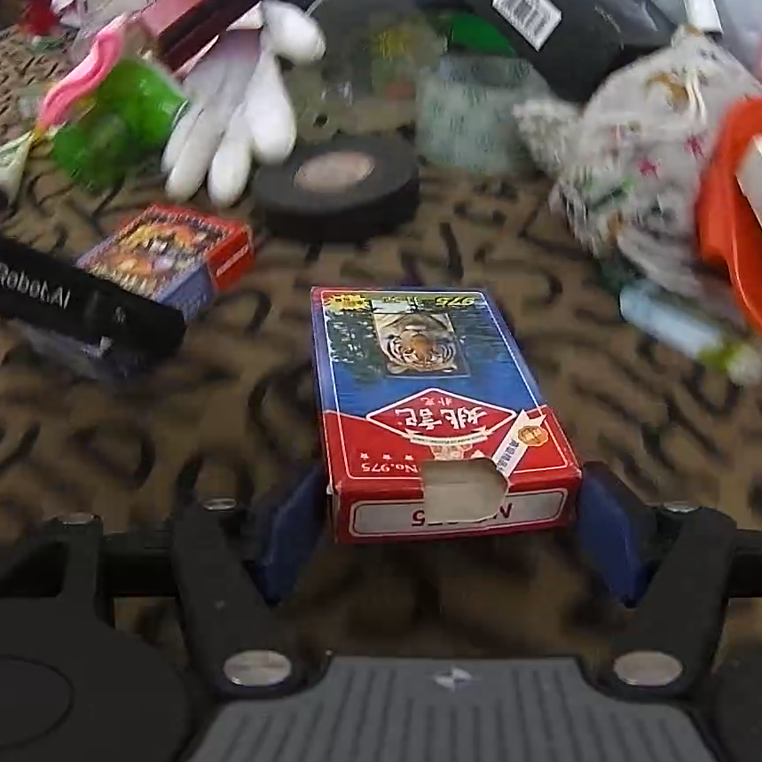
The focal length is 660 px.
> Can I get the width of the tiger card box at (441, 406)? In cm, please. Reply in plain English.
Just about 4.9 cm.
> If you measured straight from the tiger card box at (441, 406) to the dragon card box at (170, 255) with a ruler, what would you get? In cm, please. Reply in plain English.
About 14.9 cm, straight-line.
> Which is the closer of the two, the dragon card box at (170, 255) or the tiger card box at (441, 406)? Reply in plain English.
The tiger card box, by the look of it.
